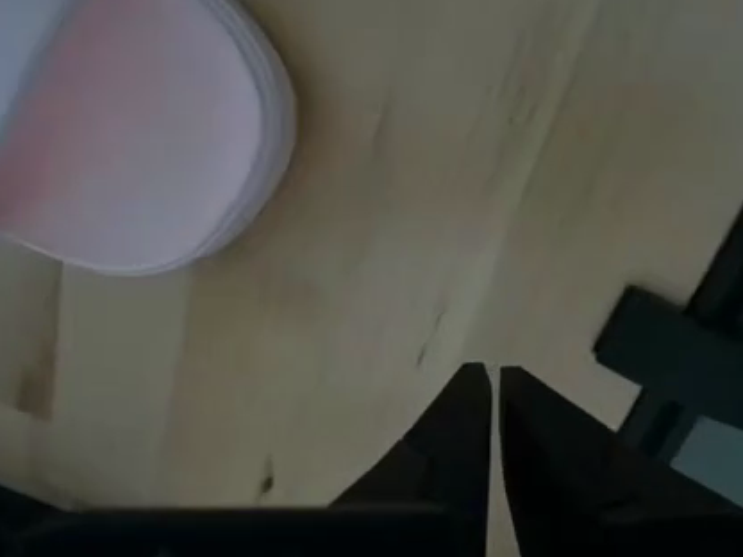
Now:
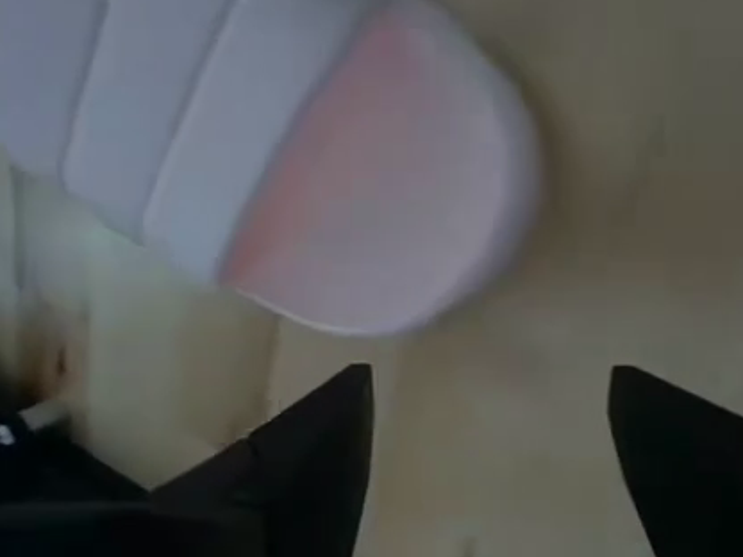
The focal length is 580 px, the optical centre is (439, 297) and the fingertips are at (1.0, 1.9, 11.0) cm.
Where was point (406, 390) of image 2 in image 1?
[194, 330]
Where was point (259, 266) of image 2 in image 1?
[23, 213]
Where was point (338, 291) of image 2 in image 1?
[106, 235]
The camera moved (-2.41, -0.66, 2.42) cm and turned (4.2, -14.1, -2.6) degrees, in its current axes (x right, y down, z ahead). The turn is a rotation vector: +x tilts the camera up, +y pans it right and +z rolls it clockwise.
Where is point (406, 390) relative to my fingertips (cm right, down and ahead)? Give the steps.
In image 1: (194, 330)
Lens distortion: small
Corrected for the turn = (194, 330) rotated by (-4.2, 14.1, 2.6) degrees = (346, 362)
Parallax in x = 346 - 406 = -60 px
Pixels from centre = 346 - 439 = -93 px
Depth = (focal length · move right - pixels from centre · move ahead) / parallax = (580 · (-2.41) - (-93) · 2.42) / (-60) = (-1397.8 - (-225.06)) / (-60) = -1172.74 / (-60) = 19.5 cm
Right of the camera = (x - centre x) · depth / focal length = (406 - 439) · 19.5 / 580 = -1.1 cm
Down from the camera = (y - centre y) · depth / focal length = (390 - 297) · 19.5 / 580 = 3.1 cm
From the fingertips = (right, down, depth) - fingertips = (-1.1, 3.1, 19.5) - (1.0, 1.9, 11.0) = (-2.1, 1.2, 8.5) cm
Between the fingers? no
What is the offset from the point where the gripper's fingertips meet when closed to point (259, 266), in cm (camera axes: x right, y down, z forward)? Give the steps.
In image 1: (23, 213)
Lens distortion: too large to triangulate
Depth ≈ 15.8 cm
Right of the camera = (x - centre x) · depth / focal length = (259 - 439) · 15.8 / 580 = -4.9 cm
Down from the camera = (y - centre y) · depth / focal length = (266 - 297) · 15.8 / 580 = -0.8 cm
From the fingertips = (right, down, depth) - fingertips = (-4.9, -0.8, 15.8) - (1.0, 1.9, 11.0) = (-5.9, -2.7, 4.8) cm
Between the fingers? no
